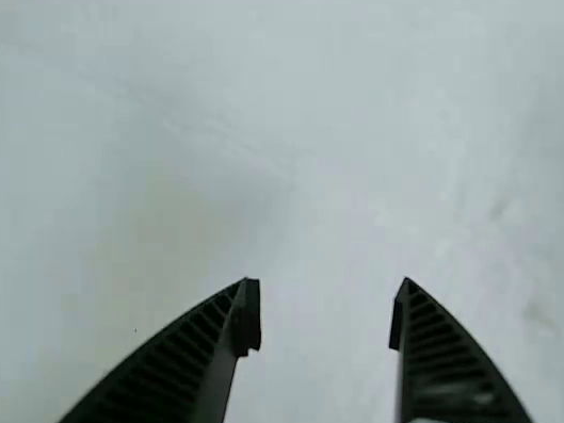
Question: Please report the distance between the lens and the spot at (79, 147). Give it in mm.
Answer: approximately 298 mm

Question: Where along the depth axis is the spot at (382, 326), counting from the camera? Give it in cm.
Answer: approximately 23.2 cm

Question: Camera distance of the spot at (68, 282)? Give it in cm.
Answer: approximately 26.8 cm

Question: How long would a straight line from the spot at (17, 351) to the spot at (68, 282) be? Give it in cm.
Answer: approximately 4.4 cm

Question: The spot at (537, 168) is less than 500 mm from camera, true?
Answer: yes

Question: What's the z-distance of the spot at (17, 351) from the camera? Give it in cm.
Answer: approximately 25.8 cm

